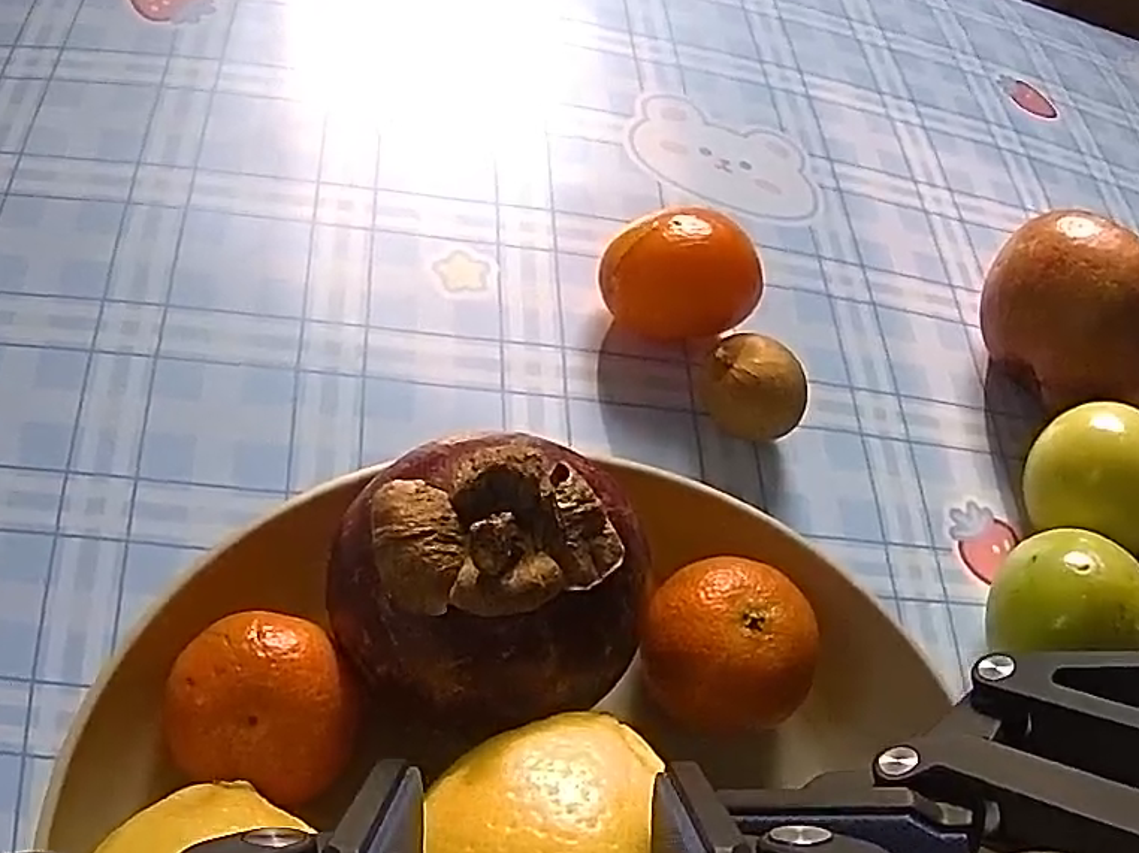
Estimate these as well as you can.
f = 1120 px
### If this photo were rotated 90 degrees clockwise, would the reddish round fruit at <1085, 308> be below or above the longan? Answer in JSON.
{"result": "below"}

### If crop_x is updated from the mangosteen's center x to the reddish round fruit at <1085, 308>'s center x, does the crop move toward the left or right? Answer in JSON.
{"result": "right"}

### Does hugging the left side of the frame give less or more clearance from the longan than hugging the right side? Answer in JSON.
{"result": "more"}

### Does the tangerine at <682, 275> fail to be nearer the camera than the mangosteen? Answer in JSON.
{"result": "yes"}

### Is the list [the tangerine at <682, 275>, the mangosteen] already sorted by image x from smallest to largest, with x growing rightward? Answer in JSON.
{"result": "no"}

